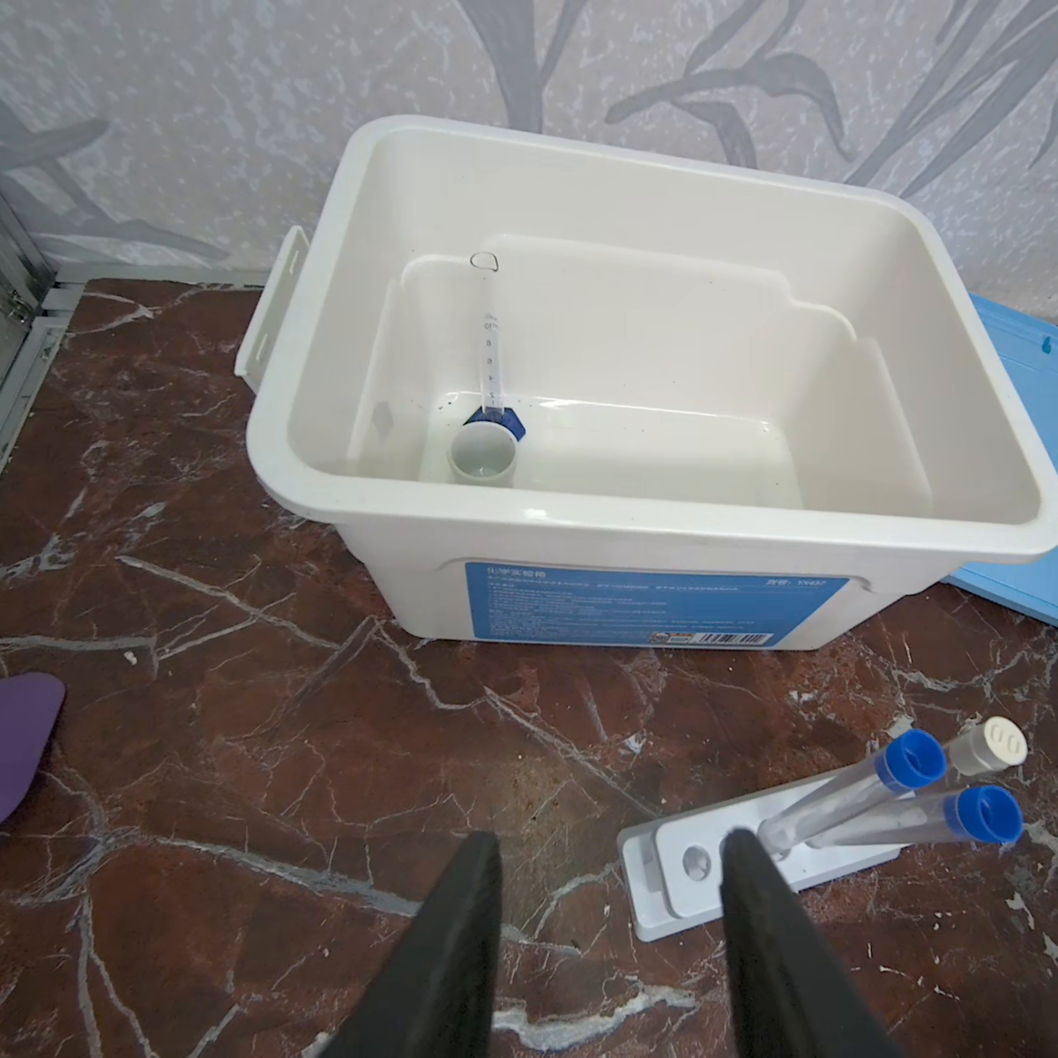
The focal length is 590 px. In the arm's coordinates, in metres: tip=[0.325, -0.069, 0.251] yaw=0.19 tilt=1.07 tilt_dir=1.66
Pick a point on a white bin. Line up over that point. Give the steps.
White bin: at (687, 531)
Where the gripper would land: (525, 933)
Error right in the image ≈ 0.041 m
Error up in the image ≈ 0.107 m
Image right, in the arm's axes = (cos(yaw), sin(yaw)) = (cos(0.19), sin(0.19)) = (0.982, 0.189)
Image up, in the arm's axes = (-sin(yaw), cos(yaw)) = (-0.189, 0.982)
Move = error right × image right + error up × image up = 0.041 × (0.982, 0.189) + 0.107 × (-0.189, 0.982) = (0.020, 0.113) m
New position = tip + move = (0.325, -0.069) + (0.020, 0.113) = (0.345, 0.044) m
Length of the move = √(0.020² + 0.113²) = 0.115 m
Lined up before moving (within 0.02 m)? 0.115 ≥ 0.02, so no
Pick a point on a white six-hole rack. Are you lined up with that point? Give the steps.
White six-hole rack: at (671, 893)
Where the gripper would land: (525, 933)
Error right in the image ≈ 0.061 m
Error up in the image ≈ 0.013 m
Image right, in the arm's axes = (cos(yaw), sin(yaw)) = (cos(0.19), sin(0.19)) = (0.982, 0.189)
Image up, in the arm's axes = (-sin(yaw), cos(yaw)) = (-0.189, 0.982)
Move = error right × image right + error up × image up = 0.061 × (0.982, 0.189) + 0.013 × (-0.189, 0.982) = (0.057, 0.024) m
New position = tip + move = (0.325, -0.069) + (0.057, 0.024) = (0.382, -0.045) m
Length of the move = √(0.057² + 0.024²) = 0.062 m
Lined up (within 0.02 m)? 0.062 ≥ 0.02, so no
